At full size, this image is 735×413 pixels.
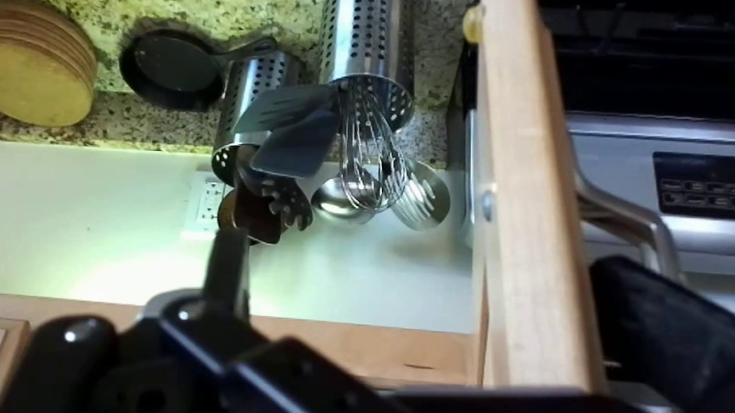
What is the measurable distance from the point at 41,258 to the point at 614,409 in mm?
878

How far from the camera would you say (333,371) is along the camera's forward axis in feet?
0.300

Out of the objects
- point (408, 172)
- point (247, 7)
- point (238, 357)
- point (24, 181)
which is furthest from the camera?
point (24, 181)

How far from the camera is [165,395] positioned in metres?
0.111

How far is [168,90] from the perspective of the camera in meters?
0.940

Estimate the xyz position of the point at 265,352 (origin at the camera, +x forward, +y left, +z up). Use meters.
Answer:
(0.094, 0.016, -0.022)

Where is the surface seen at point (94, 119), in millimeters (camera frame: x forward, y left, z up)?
(935, 426, 137)

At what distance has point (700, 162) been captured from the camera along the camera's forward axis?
2.591ft

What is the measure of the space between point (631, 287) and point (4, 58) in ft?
2.919

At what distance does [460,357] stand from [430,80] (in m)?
0.545

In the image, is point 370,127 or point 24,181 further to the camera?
point 24,181

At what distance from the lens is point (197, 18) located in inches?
33.17

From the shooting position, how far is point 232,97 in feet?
2.818

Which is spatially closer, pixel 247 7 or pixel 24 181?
pixel 247 7

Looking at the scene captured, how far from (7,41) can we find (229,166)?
13.54 inches

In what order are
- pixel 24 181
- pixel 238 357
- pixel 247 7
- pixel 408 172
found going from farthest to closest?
pixel 24 181 → pixel 247 7 → pixel 408 172 → pixel 238 357

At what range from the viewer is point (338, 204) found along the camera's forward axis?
74.7 centimetres

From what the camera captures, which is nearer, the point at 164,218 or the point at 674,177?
the point at 674,177

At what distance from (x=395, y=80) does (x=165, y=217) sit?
39.7 centimetres

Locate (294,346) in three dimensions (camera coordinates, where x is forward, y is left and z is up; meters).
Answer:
(0.096, 0.011, -0.022)

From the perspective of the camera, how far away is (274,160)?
2.104 feet

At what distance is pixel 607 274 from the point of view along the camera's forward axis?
15.6 centimetres

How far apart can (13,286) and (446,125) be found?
661mm
